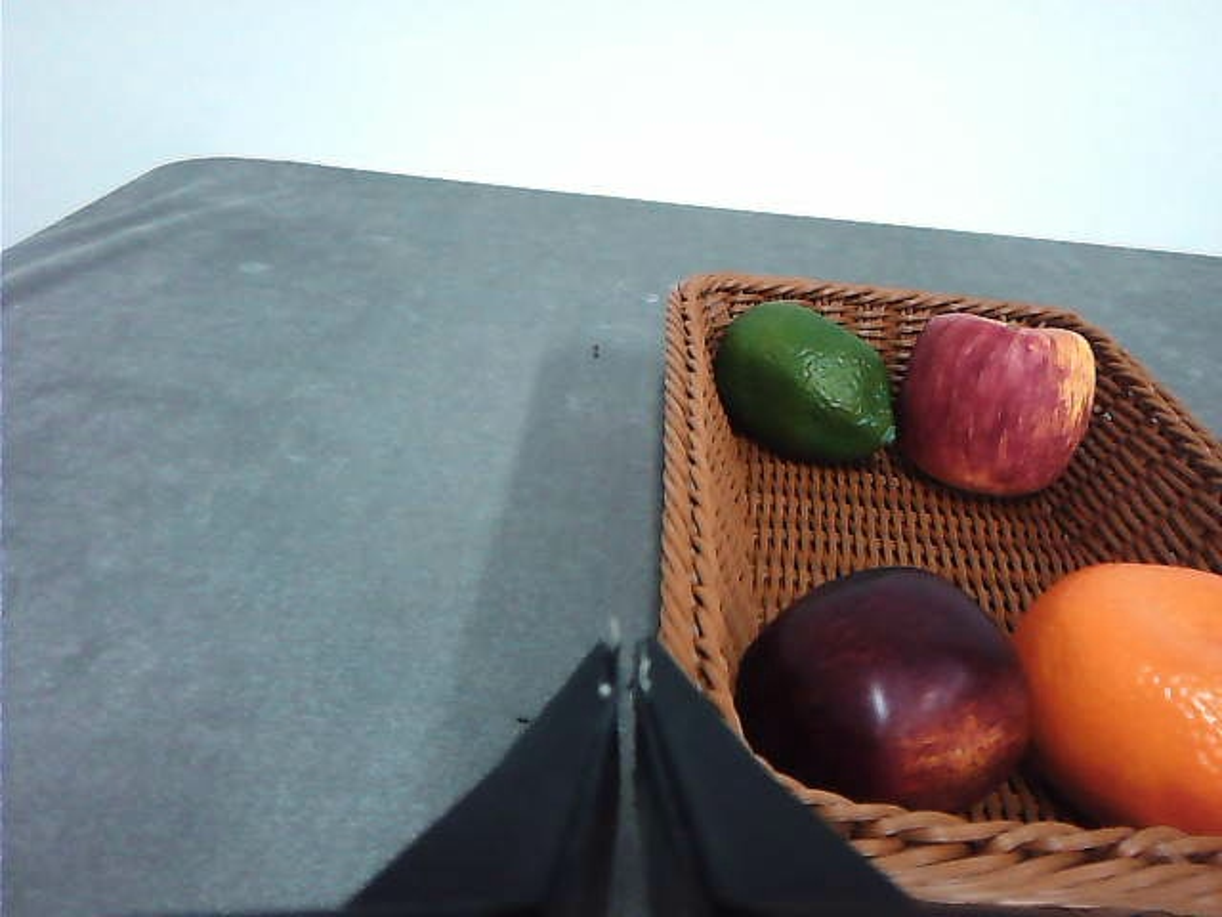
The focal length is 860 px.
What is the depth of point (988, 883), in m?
0.157
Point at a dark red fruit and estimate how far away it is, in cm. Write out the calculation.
Position in the image: (883, 684)
Edges: (742, 664), (1028, 704)
Apparent span = sqrt((1028 - 742)^2 + (704 - 664)^2) = 289 px
Real span ≈ 6.7 cm
Distance from the camera = focal length * real span / apparent span = 860 * 6.7 / 289 = 19.9 cm
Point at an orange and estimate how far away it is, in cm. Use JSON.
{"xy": [1127, 688], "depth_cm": 20.5}
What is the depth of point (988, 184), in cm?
69.5
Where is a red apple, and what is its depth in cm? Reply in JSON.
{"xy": [995, 402], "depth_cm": 32.4}
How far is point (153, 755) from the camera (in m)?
0.237
